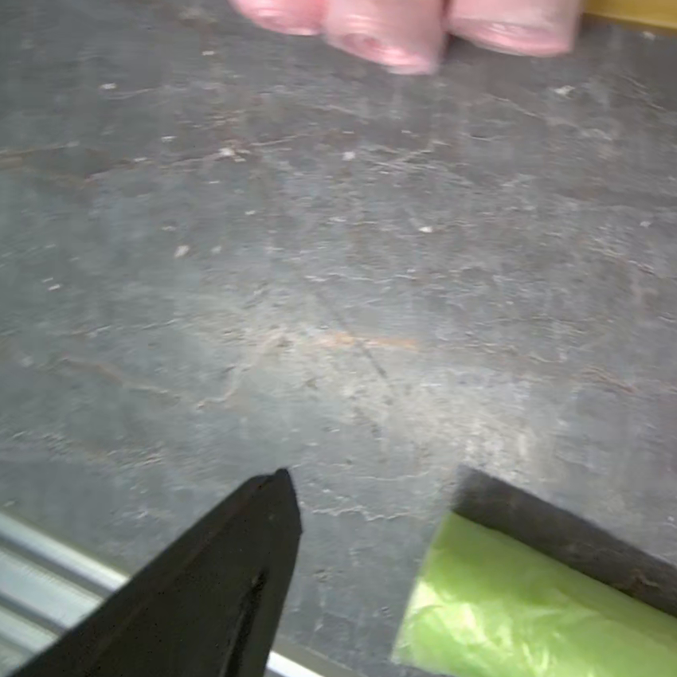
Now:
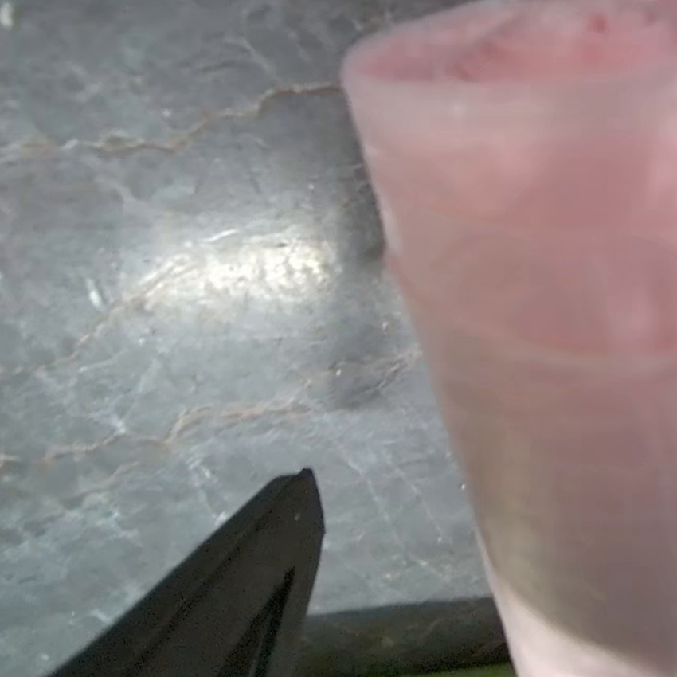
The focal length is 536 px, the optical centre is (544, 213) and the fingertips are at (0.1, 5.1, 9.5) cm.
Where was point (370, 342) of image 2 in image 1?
[673, 377]
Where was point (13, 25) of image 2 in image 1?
[644, 226]
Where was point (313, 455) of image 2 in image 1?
[617, 414]
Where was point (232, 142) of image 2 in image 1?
out of view
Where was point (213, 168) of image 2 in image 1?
[666, 291]
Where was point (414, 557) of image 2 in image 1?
[619, 497]
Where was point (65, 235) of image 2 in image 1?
[607, 284]
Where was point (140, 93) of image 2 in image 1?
[663, 259]
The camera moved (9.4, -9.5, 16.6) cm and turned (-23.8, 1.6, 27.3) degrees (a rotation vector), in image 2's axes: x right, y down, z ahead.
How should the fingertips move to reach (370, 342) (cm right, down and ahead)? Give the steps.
In image 1: (673, 377)
Lens distortion: small
With the camera's turn undone = (673, 377) rotated by (23.8, -1.6, -27.3) degrees = (663, 85)
Shift in x = 663 - 370 = 293 px
Pixels from centre = 663 - 544 = 119 px
Depth = (focal length * move right - pixels from centre * move ahead) / shift = (536 * 9.4 - 119 * 16.6) / 293 = (5038.4 - 1975.4) / 293 = 3063 / 293 = 10.5 cm
Right of the camera: about -3.4 cm
Down from the camera: about 2.3 cm
Offset = (right, down, depth) - fingertips = (-3.4, 2.3, 10.5) - (0.1, 5.1, 9.5) = (-3.5, -2.8, 1.0) cm
If I closed now, would that point be between the fingertips? no
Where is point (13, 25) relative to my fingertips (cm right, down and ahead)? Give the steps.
In image 1: (644, 226)
Lens distortion: small
With the camera's turn undone = (644, 226) rotated by (23.8, -1.6, -27.3) degrees = (576, -49)
Shift in x = 576 - 13 = 563 px
Pixels from centre = 576 - 544 = 32 px
Depth = (focal length * move right - pixels from centre * move ahead) / shift = (536 * 9.4 - 32 * 16.6) / 563 = (5038.4 - 531.2) / 563 = 4507.2 / 563 = 8.0 cm
Right of the camera: about -8.0 cm
Down from the camera: about -2.6 cm
Offset = (right, down, depth) - fingertips = (-8.0, -2.6, 8.0) - (0.1, 5.1, 9.5) = (-8.1, -7.7, -1.5) cm
If I closed now, would that point be between the fingertips? no
